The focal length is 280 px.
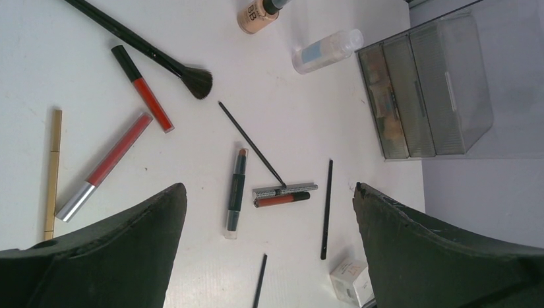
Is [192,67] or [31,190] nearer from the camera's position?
[31,190]

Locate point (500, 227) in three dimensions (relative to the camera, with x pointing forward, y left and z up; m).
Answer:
(0.685, -0.560, -0.181)

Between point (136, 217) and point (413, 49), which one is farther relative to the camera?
point (413, 49)

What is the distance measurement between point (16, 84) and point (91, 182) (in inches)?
4.24

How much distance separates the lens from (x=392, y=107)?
583 mm

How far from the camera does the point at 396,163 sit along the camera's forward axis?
673 millimetres

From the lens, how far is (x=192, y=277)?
345mm

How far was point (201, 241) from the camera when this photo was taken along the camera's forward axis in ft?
1.165

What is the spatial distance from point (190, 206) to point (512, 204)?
746 millimetres

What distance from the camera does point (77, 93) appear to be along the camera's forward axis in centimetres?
28.2

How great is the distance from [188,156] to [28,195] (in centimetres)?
15.7

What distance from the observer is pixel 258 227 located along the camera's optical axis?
0.410 meters

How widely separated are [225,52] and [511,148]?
67.5 cm

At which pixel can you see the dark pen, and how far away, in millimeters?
(237, 190), 378 millimeters

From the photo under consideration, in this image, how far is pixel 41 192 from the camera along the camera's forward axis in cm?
26.0

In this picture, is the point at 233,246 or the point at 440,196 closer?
the point at 233,246

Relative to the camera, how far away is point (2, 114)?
24.7cm

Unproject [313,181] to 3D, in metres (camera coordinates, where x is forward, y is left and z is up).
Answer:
(0.489, -0.072, -0.048)
